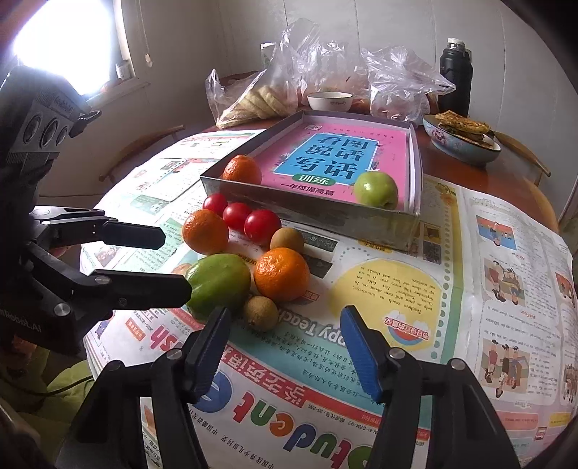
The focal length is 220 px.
> If a vertical line swept across the image from right to left, which would it hit last: the orange seen at (x=281, y=272) or the green fruit seen at (x=376, y=188)? Return JSON.
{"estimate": "the orange"}
> From the camera, which is not to the right of the other, the green fruit seen at (x=376, y=188) or the orange seen at (x=281, y=272)? Return JSON.
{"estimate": "the orange"}
